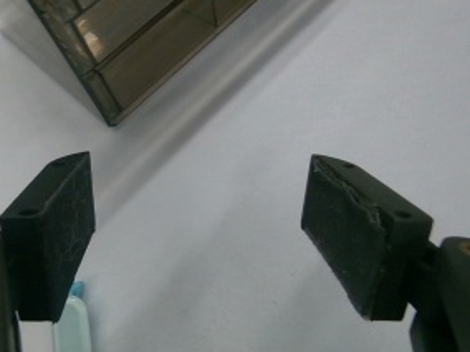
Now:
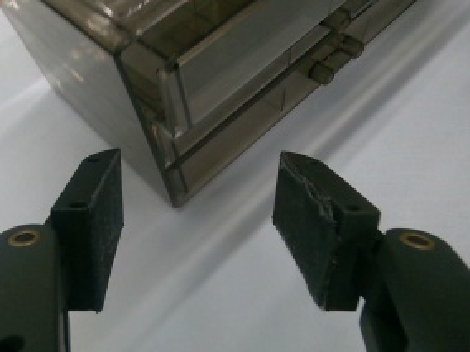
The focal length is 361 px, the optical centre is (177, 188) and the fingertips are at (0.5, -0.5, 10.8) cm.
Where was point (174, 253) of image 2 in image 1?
[110, 169]
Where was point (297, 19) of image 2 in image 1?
out of view
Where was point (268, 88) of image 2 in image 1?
out of view
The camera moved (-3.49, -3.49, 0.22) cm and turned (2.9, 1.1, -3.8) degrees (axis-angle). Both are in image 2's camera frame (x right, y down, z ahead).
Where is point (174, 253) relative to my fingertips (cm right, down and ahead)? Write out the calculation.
Same point in image 1: (110, 169)
Lens distortion: small
Without the rotation = (110, 169) rotated by (-2.9, -1.1, 3.8) degrees = (104, 183)
Disparity in x = 104 - 174 = -70 px
Pixels from centre = 104 - 177 = -73 px
Depth = (focal length × move right - pixels from centre × move ahead) / disparity = (361 × (-3.49) - (-73) × 0.22) / (-70) = (-1259.89 - (-16.06)) / (-70) = -1243.83 / (-70) = 17.8 cm
Right of the camera = (x - centre x) × depth / focal length = (174 - 177) × 17.8 / 361 = -0.1 cm
Down from the camera = (y - centre y) × depth / focal length = (253 - 188) × 17.8 / 361 = 3.2 cm
From the fingertips = (right, down, depth) - fingertips = (-0.1, 3.2, 17.8) - (0.5, -0.5, 10.8) = (-0.6, 3.7, 7.0) cm
Between the fingers? no
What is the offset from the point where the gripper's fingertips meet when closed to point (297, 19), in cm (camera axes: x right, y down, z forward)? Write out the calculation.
Same point in image 1: out of view, so can't triangulate
Depth ≈ 13.5 cm
Right of the camera = (x - centre x) × depth / focal length = (297 - 177) × 13.5 / 361 = 4.5 cm
Down from the camera = (y - centre y) × depth / focal length = (19 - 188) × 13.5 / 361 = -6.3 cm
From the fingertips = (right, down, depth) - fingertips = (4.5, -6.3, 13.5) - (0.5, -0.5, 10.8) = (4.0, -5.8, 2.7) cm
Between the fingers? no
